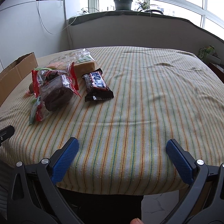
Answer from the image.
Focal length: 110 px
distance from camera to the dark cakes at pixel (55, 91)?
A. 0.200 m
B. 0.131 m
B. 0.131 m

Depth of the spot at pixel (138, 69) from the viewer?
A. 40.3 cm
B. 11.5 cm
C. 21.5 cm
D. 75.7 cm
C. 21.5 cm

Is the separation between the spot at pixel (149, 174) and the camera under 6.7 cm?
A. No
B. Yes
A. No

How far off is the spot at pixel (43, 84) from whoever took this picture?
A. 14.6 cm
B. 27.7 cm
A. 14.6 cm

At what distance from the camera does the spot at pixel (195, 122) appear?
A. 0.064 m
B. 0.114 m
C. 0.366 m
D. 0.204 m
B. 0.114 m

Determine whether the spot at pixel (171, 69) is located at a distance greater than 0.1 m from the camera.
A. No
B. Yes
B. Yes

